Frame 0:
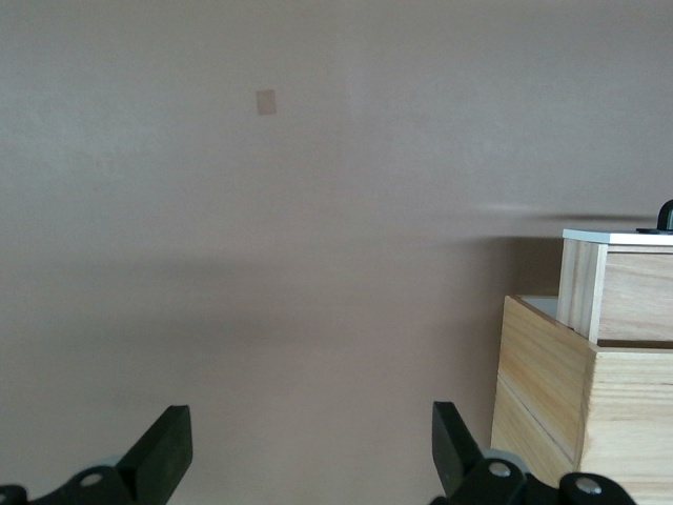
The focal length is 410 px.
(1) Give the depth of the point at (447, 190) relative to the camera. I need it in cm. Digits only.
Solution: 52.6
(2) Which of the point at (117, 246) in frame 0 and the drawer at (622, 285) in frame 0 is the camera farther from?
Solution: point at (117, 246) in frame 0
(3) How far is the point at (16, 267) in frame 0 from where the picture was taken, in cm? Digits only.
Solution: 54.8
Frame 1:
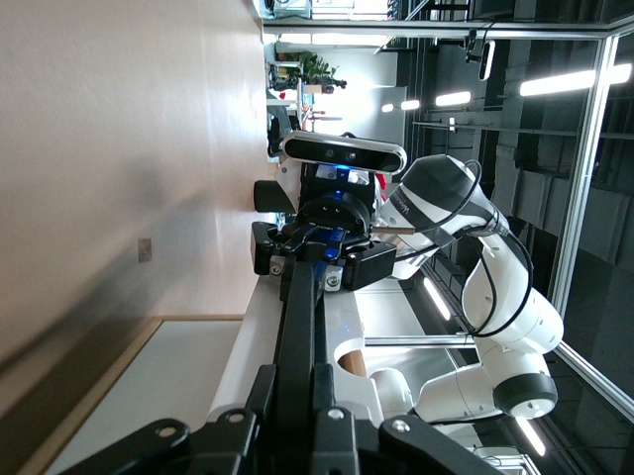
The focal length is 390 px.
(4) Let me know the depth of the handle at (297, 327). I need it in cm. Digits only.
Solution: 17.3
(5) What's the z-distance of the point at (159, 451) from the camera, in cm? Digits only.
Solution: 10.2
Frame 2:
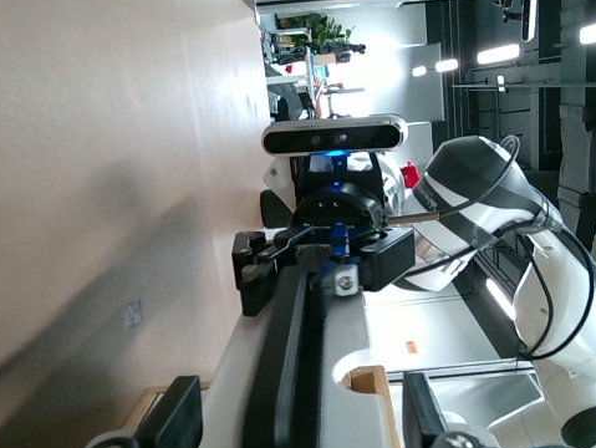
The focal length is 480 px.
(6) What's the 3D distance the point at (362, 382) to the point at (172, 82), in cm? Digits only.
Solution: 45.5
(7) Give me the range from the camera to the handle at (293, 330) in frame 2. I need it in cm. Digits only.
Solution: 22.0
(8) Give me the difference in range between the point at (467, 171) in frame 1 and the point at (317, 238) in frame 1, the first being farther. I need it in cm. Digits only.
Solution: 22.8
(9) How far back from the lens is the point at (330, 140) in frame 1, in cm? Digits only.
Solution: 29.6
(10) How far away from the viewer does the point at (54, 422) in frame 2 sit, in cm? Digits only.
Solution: 29.7
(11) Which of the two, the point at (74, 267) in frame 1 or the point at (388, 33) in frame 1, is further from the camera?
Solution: point at (388, 33) in frame 1
